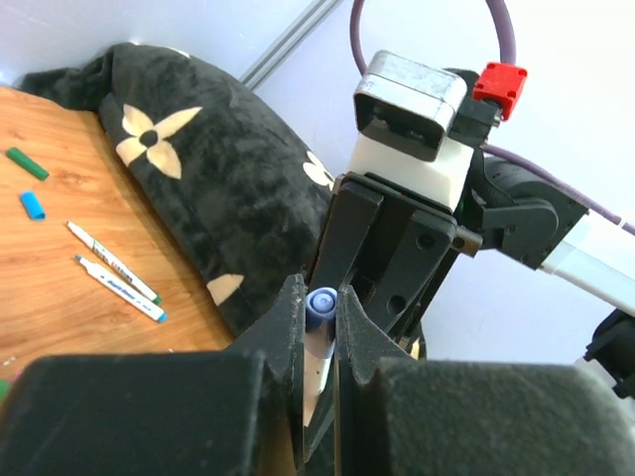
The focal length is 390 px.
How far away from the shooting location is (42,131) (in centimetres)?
48.6

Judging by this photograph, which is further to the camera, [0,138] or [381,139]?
[0,138]

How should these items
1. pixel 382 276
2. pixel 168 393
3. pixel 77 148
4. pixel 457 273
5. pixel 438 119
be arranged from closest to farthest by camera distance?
1. pixel 168 393
2. pixel 438 119
3. pixel 382 276
4. pixel 77 148
5. pixel 457 273

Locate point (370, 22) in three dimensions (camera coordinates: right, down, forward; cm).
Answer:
(9.3, -43.7, 76.6)

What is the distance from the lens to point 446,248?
0.172 m

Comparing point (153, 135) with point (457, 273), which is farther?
point (457, 273)

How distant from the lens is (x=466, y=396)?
33 millimetres

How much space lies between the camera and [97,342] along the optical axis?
357 mm

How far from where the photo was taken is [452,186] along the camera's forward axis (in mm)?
187

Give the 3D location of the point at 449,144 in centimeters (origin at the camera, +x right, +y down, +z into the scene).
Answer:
(5.8, -4.5, 17.8)

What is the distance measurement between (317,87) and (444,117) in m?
0.713

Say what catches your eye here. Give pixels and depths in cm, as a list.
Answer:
- green cap (27, 164): 42.2 cm
- blue cap (33, 205): 39.1 cm

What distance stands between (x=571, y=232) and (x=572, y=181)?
49.0cm

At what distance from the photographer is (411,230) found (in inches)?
6.91

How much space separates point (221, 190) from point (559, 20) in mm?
645

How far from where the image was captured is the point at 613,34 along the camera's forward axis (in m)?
0.638

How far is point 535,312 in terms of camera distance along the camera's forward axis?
0.707m

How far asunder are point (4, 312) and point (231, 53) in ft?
2.033
